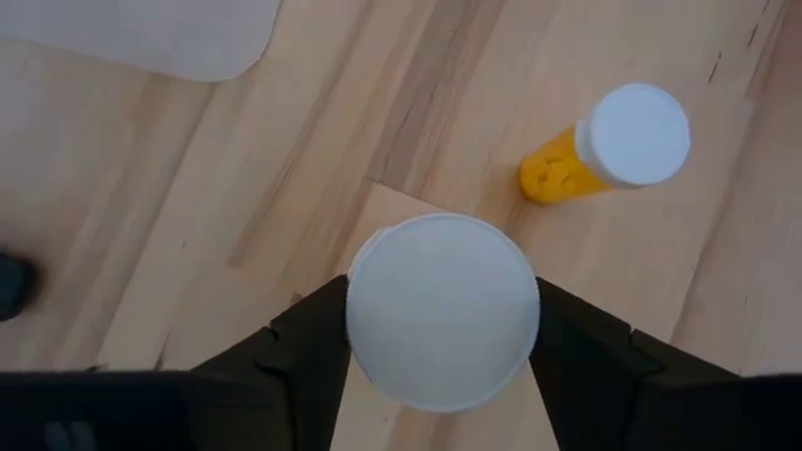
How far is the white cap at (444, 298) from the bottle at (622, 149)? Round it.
6 cm
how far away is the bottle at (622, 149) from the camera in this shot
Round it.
11 cm
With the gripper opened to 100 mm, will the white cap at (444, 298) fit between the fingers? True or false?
True
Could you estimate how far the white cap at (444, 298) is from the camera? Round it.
9 cm
